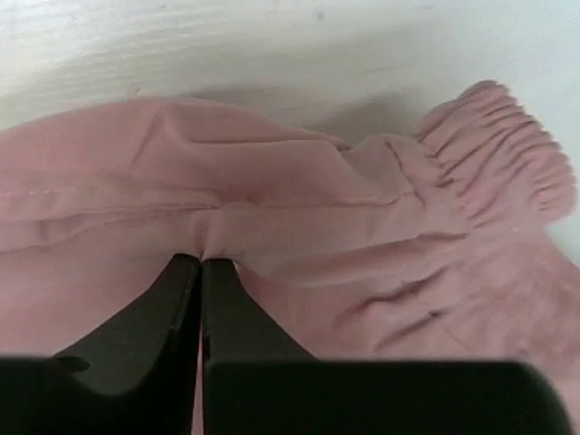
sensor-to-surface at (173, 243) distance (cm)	18.5
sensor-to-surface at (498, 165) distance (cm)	18.5
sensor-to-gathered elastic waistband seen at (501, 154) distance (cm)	18.5
